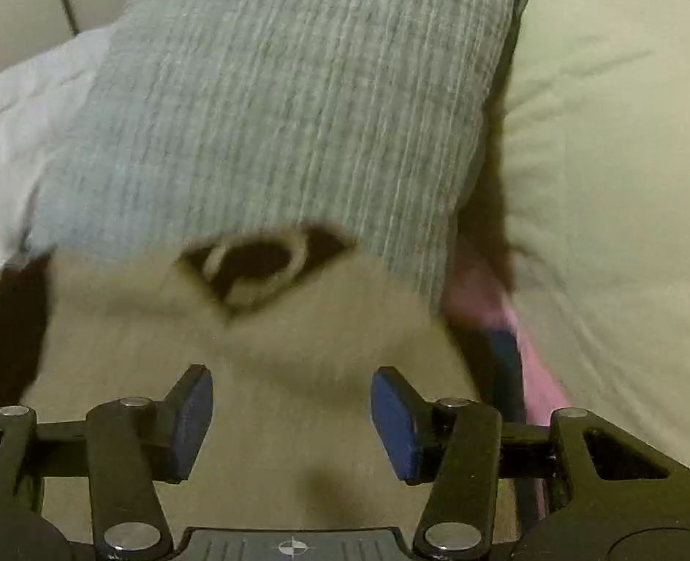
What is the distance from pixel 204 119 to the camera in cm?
39.0

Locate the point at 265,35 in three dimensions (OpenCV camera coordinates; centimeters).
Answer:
(-6.0, -19.4, 39.3)

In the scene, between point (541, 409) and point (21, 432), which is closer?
point (21, 432)

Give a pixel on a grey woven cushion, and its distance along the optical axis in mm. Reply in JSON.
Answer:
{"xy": [294, 93], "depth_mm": 392}

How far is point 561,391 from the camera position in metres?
0.37

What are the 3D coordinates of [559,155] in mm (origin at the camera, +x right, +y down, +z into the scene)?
(143, -80, 330)

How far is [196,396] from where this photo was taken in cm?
10.4

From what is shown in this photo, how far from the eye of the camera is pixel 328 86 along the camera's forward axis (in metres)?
0.39

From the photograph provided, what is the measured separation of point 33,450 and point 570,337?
338mm

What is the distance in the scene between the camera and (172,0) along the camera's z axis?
401mm

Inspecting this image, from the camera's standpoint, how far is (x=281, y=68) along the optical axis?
39.2 cm

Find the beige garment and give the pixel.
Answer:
(264, 401)

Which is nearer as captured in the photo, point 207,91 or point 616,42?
point 616,42

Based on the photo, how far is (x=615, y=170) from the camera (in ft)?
0.94

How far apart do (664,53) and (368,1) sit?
0.785 ft

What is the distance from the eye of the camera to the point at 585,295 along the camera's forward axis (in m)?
0.32

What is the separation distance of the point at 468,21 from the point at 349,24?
96 mm

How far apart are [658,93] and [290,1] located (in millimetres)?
289

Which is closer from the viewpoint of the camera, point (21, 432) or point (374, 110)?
point (21, 432)
